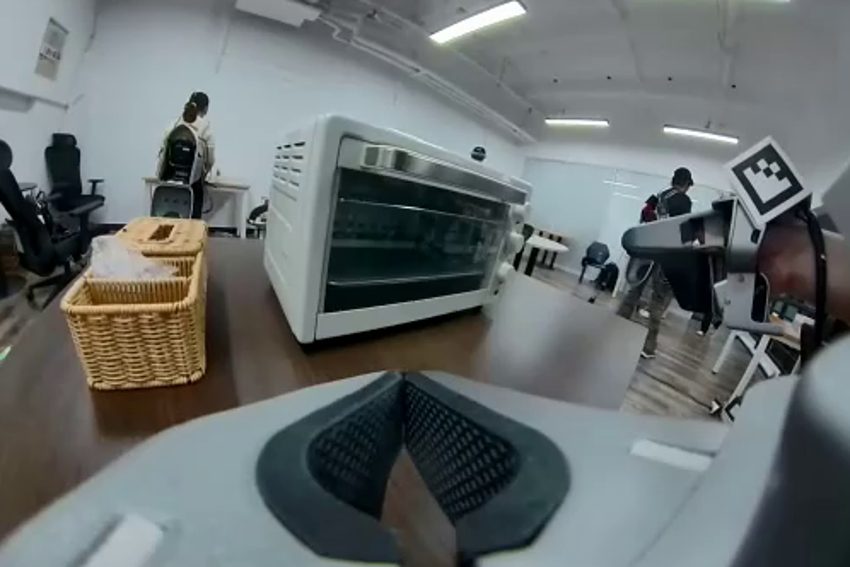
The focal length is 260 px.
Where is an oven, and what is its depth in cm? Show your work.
Position in the image: (401, 233)
Endpoints: (355, 333), (413, 136)
Apparent span = √((413 - 355)² + (333 - 136)²) = 205 px
Real span ≈ 25.1 cm
Depth = focal length · real span / apparent span = 260 · 25.1 / 205 = 31.8 cm
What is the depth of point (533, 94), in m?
4.99
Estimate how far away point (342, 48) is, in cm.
316.2
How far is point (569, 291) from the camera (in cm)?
357.3
